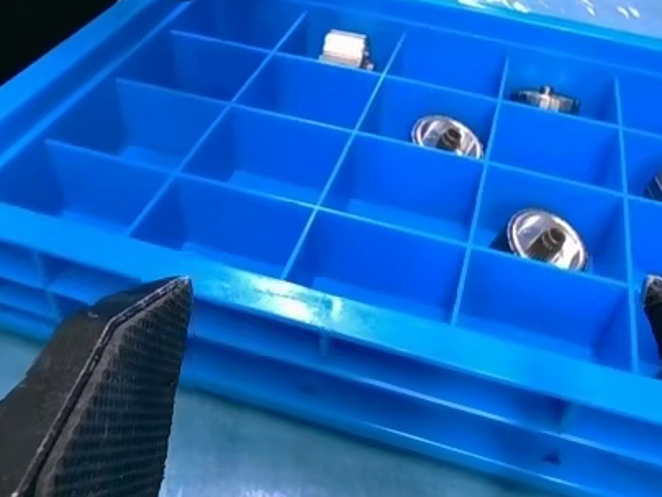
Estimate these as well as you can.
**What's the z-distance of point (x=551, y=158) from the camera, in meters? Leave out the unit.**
0.272

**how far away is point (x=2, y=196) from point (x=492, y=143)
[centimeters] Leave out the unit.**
18.8

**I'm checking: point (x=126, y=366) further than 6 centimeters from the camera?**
Yes

